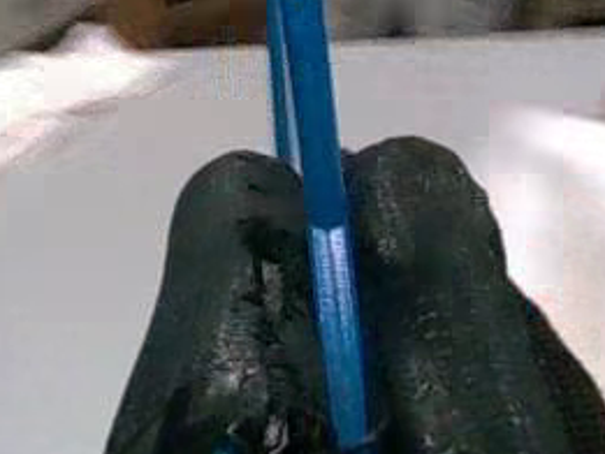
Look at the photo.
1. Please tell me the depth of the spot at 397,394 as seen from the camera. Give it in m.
0.066m
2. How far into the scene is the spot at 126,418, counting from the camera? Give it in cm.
6.6cm
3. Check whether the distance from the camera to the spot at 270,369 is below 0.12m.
yes
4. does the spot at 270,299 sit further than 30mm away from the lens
yes
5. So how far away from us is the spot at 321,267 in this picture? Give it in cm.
7.5cm
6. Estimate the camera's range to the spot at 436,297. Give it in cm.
7.1cm
